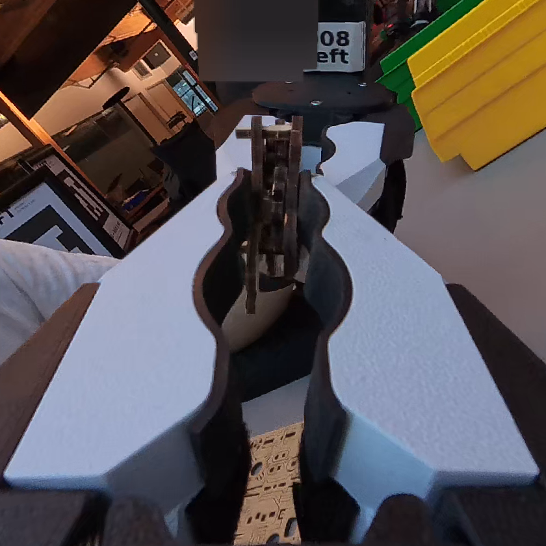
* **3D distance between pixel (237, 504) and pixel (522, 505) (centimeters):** 30.7
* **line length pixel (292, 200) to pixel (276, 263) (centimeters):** 2.0
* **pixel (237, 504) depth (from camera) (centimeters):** 34.4
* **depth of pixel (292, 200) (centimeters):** 14.6
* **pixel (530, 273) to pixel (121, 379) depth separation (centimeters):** 25.0
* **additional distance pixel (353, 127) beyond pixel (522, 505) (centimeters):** 16.9
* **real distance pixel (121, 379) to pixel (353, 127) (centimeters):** 18.5
